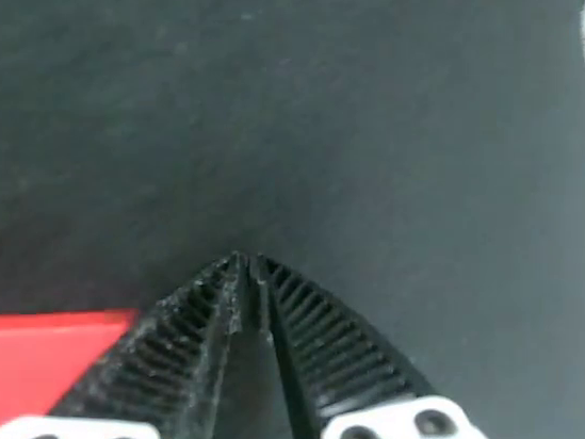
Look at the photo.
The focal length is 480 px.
[INFO] straight-line distance pixel 65,101 to pixel 440,335 (mm): 152
[INFO] camera range to pixel 242,388 (mm): 138
[INFO] farthest of pixel 41,108 and pixel 440,335: pixel 440,335
[INFO] pixel 339,70 depth value (mm): 139
[INFO] Distance (pixel 242,388, pixel 41,108) (mm): 89
[INFO] depth to pixel 151,29 (mm): 107
